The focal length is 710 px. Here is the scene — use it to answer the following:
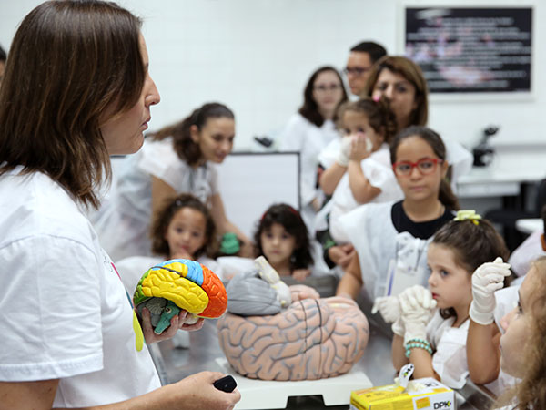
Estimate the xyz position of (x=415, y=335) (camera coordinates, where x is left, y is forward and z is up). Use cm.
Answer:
(-34, 170, -32)

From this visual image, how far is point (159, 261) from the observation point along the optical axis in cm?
275

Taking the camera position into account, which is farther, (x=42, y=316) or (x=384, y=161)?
(x=384, y=161)

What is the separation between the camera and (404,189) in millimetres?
2152

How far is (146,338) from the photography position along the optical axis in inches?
47.9

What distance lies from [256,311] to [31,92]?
841 millimetres

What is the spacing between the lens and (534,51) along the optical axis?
634 centimetres

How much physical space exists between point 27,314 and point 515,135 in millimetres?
6092

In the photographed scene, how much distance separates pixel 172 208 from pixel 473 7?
428 centimetres

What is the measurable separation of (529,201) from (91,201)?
5474 mm

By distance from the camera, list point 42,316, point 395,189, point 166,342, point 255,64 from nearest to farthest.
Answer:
point 42,316 → point 166,342 → point 395,189 → point 255,64

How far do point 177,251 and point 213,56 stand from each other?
3169 millimetres

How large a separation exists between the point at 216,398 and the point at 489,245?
3.11 ft

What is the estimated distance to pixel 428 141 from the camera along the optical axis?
2162 millimetres

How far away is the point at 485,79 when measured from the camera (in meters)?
6.29

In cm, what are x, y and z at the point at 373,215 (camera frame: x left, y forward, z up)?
(-32, 225, -3)

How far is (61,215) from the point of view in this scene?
37.3 inches

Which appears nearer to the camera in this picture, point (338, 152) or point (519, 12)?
point (338, 152)

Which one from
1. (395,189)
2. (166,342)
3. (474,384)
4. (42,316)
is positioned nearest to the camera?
(42,316)

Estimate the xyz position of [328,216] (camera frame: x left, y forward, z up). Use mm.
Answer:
(-223, 2810, -45)

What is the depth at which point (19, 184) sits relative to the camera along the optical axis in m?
0.98

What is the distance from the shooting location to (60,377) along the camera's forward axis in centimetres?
91

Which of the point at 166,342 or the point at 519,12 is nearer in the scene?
the point at 166,342
